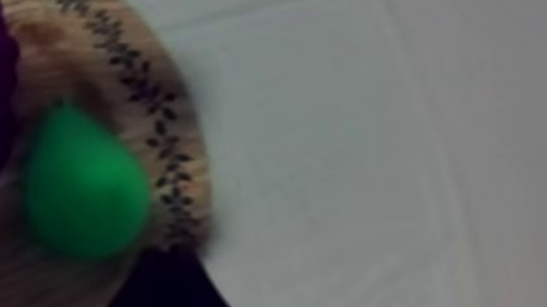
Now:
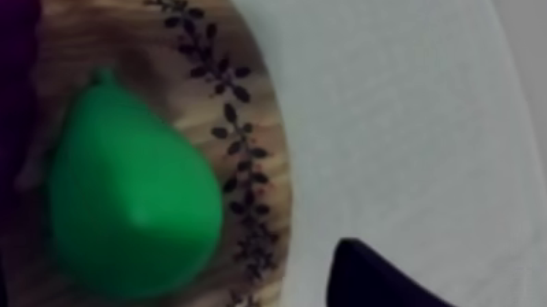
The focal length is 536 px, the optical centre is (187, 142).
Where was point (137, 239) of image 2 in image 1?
[83, 209]
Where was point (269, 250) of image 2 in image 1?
[192, 232]
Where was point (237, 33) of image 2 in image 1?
[166, 67]
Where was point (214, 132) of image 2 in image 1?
[148, 142]
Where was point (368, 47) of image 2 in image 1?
[276, 76]
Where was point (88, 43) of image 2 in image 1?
[53, 75]
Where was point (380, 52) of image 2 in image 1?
[287, 80]
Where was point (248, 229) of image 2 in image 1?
[175, 215]
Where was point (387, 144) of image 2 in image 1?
[293, 153]
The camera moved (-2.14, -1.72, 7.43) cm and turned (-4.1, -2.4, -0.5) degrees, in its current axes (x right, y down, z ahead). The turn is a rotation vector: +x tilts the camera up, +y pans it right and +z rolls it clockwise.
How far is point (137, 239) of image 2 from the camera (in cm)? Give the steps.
Match in image 1: (83, 209)
Lens distortion: small
With the camera's turn undone = (83, 209) rotated by (4.1, 2.4, 0.5) degrees = (106, 169)
Parallax in y = 169 − 239 = -70 px
Pixels from centre = 169 − 142 = 27 px
Depth = (focal length × move down − pixels from centre × move ahead) ÷ parallax = (536 × (-1.72) − 27 × 7.43) ÷ (-70) = (-921.92 − 200.61) ÷ (-70) = -1122.53 ÷ (-70) = 16.0 cm
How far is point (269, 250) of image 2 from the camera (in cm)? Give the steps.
Match in image 1: (192, 232)
Lens distortion: small
With the camera's turn undone = (192, 232) rotated by (4.1, 2.4, 0.5) degrees = (214, 193)
Parallax in y = 193 − 250 = -57 px
Pixels from centre = 193 − 142 = 51 px
Depth = (focal length × move down − pixels from centre × move ahead) ÷ parallax = (536 × (-1.72) − 51 × 7.43) ÷ (-57) = (-921.92 − 378.93) ÷ (-57) = -1300.85 ÷ (-57) = 22.8 cm
